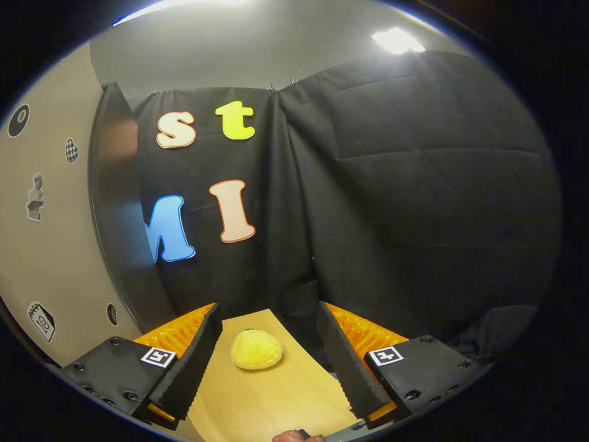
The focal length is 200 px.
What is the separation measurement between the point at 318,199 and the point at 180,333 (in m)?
0.773

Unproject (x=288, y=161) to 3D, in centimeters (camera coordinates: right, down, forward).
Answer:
(-2.5, -31.7, 89.0)

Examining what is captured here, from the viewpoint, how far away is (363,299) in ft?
2.365

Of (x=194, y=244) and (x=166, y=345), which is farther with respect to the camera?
(x=194, y=244)

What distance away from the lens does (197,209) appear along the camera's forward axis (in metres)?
0.729

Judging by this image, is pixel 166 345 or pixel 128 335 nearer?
pixel 166 345

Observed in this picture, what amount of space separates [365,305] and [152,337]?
81.4 centimetres

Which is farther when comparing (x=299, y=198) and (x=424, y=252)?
(x=299, y=198)

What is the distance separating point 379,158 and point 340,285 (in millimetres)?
595

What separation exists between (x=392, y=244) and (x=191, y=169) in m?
0.862

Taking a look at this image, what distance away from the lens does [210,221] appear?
75.8 centimetres

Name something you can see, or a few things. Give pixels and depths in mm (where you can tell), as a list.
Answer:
- yellow round coaster [256,349]: 459 mm
- open cabinet door [40,232]
- wooden table [267,399]

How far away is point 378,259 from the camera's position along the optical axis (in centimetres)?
68.8

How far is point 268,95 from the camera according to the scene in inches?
37.38

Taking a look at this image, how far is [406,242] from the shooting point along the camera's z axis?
0.615 metres

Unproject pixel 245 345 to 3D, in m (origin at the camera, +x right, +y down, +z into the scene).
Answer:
(-0.133, 0.429, 0.469)

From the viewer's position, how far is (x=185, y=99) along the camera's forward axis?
0.699 m

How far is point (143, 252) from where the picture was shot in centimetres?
41.0
